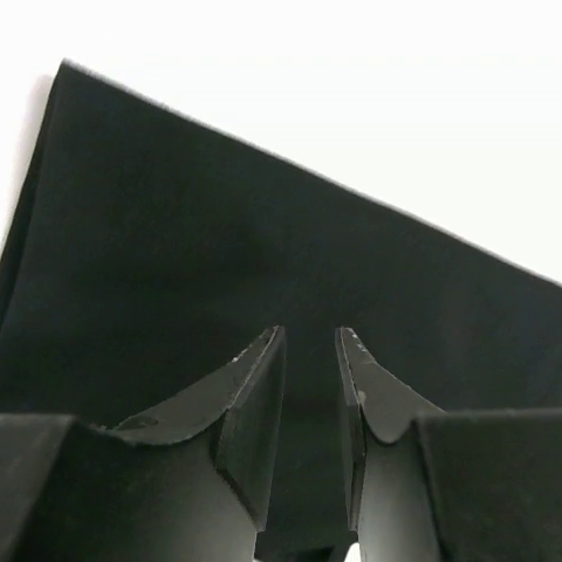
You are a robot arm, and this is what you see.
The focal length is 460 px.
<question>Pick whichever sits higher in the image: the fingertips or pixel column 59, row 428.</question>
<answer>the fingertips</answer>
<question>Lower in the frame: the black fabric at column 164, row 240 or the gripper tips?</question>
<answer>the gripper tips</answer>
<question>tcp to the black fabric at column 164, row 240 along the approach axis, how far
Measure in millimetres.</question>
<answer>35</answer>
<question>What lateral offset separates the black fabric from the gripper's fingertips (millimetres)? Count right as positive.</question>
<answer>-52</answer>
